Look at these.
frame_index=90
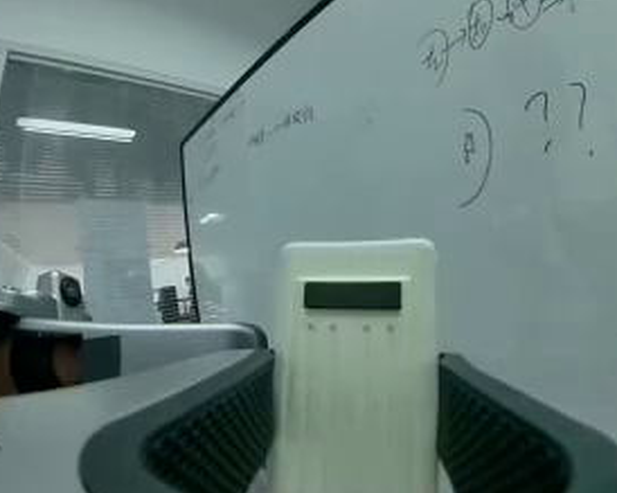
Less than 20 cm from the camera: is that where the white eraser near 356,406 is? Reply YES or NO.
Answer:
YES
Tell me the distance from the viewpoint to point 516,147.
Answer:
32.5 cm
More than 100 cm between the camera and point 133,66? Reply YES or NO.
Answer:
YES
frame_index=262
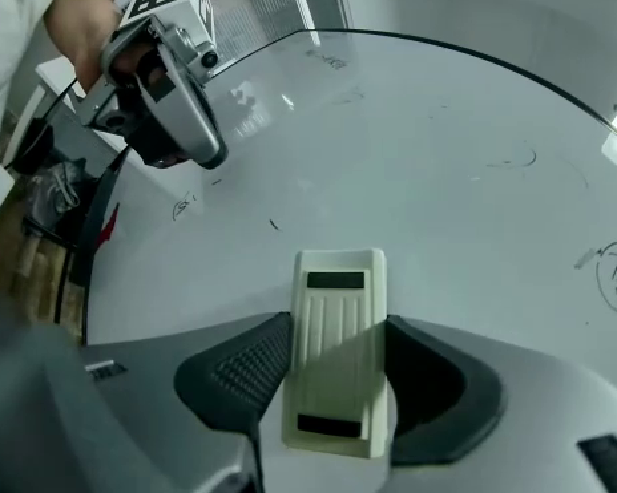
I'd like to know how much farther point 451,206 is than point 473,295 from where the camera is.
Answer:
2.5 cm
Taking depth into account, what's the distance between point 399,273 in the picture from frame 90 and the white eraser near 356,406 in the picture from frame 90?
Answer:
4.3 cm
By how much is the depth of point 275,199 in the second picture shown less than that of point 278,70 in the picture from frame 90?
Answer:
44.2 cm
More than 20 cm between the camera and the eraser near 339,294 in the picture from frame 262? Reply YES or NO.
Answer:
NO
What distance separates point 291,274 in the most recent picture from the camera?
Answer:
16.7 cm
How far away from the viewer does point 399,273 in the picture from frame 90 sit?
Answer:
10.6 cm
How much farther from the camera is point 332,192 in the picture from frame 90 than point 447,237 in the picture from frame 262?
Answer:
43.0 cm
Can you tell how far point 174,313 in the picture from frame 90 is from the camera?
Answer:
167.6 cm
